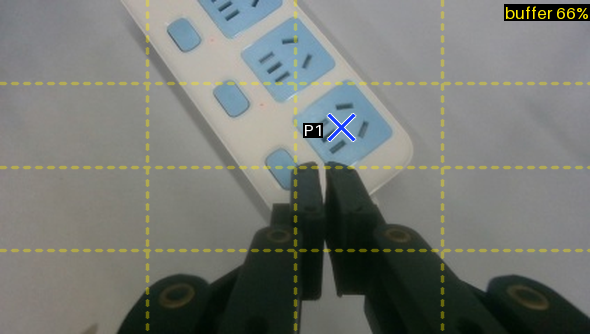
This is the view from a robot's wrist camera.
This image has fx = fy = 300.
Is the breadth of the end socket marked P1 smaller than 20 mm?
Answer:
no
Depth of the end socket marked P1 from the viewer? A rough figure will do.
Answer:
139 mm or so.
